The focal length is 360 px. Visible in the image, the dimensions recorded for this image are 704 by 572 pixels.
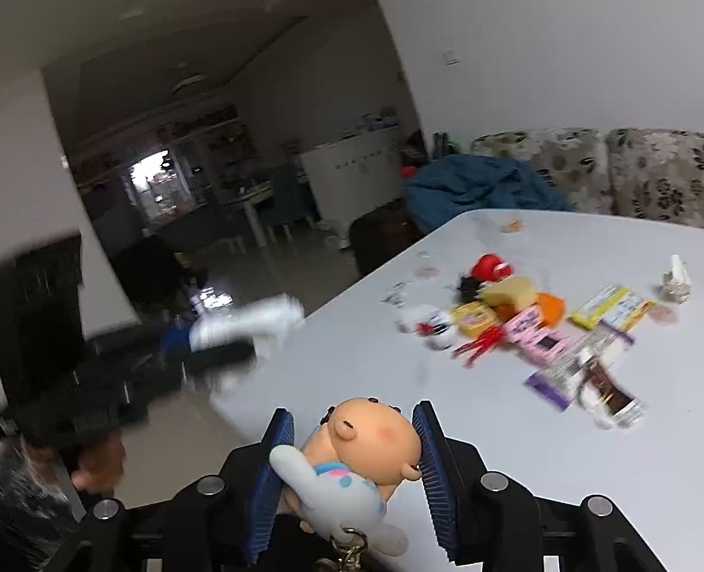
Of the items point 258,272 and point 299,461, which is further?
point 258,272

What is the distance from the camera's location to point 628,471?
20.2cm

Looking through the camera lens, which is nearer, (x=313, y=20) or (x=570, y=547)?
(x=570, y=547)

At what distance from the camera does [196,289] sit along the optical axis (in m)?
3.112

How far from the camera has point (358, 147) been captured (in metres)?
3.287

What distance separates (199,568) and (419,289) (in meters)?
0.589

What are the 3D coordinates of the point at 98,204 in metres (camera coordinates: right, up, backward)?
(-3.257, 1.156, -3.809)

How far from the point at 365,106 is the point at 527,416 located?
372.7 cm

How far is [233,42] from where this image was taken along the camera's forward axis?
332.7 cm

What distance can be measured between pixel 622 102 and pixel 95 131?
5.643 metres

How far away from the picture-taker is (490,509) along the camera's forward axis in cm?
6.5

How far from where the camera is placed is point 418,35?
5.971 feet

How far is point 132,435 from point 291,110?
3.968m

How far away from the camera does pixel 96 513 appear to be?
5.5 cm

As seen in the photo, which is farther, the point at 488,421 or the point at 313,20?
the point at 313,20

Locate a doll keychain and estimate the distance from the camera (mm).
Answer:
(357, 471), 93 mm

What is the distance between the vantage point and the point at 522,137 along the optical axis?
158.1 cm

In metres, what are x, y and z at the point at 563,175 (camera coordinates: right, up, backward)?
(0.992, 0.553, -1.467)
